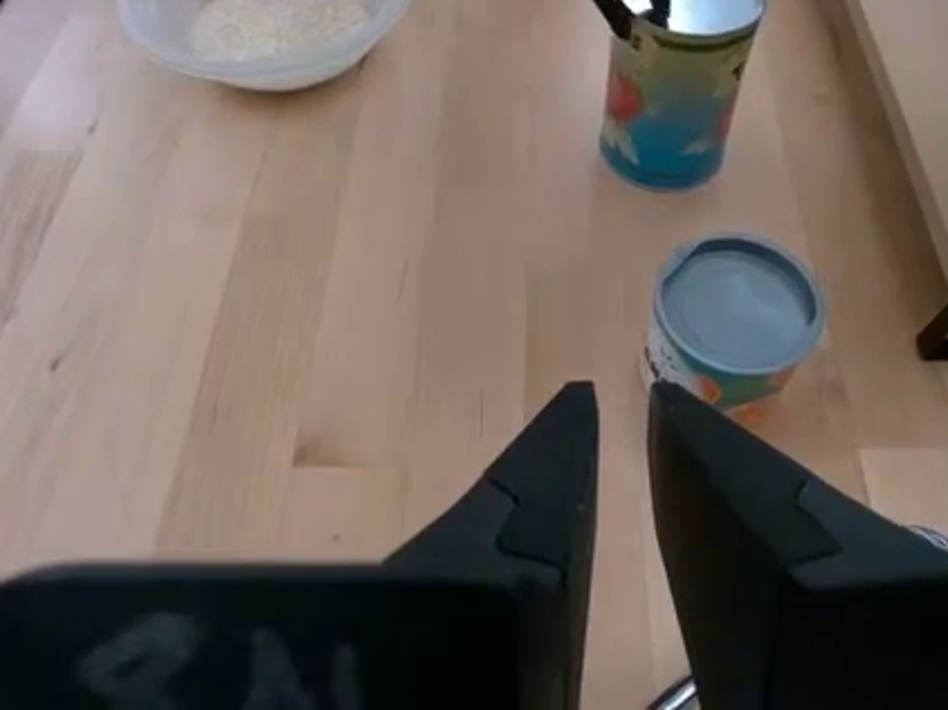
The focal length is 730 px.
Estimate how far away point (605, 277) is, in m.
0.352
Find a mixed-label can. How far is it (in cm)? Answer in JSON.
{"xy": [677, 68], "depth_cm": 32.0}
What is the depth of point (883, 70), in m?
0.373
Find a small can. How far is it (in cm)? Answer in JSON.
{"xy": [735, 315], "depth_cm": 28.3}
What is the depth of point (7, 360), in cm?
31.7
